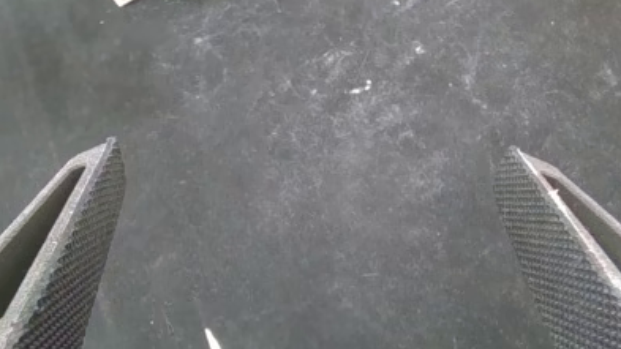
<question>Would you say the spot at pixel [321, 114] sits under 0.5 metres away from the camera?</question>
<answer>yes</answer>
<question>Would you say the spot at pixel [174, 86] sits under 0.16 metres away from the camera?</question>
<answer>no</answer>
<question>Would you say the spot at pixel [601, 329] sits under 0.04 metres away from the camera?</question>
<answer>no</answer>
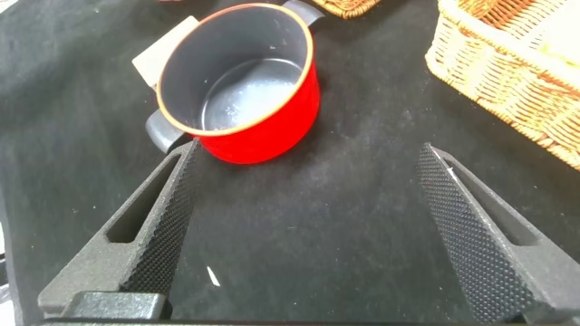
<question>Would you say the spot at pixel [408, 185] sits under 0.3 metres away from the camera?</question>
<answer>yes</answer>
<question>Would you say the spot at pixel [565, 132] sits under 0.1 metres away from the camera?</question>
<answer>no</answer>
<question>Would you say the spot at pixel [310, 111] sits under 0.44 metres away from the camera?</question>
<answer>yes</answer>
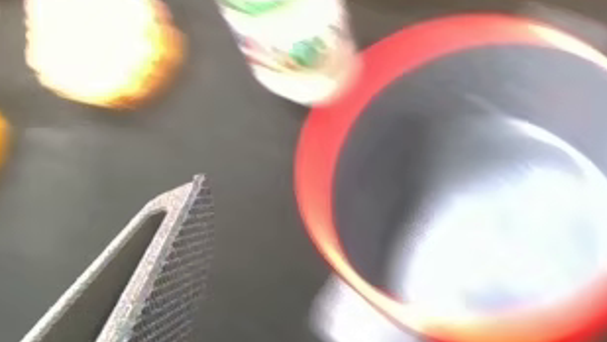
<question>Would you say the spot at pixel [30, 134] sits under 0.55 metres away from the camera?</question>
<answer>yes</answer>
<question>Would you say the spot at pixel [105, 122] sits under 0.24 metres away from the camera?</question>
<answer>no</answer>
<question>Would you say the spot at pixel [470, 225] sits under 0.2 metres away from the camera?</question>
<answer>no</answer>
